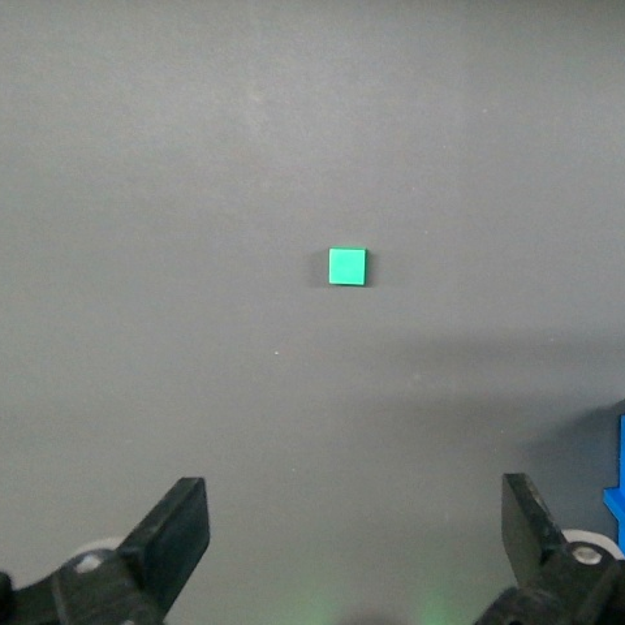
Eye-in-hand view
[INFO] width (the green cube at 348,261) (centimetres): 3.6
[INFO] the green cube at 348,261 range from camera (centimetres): 52.1
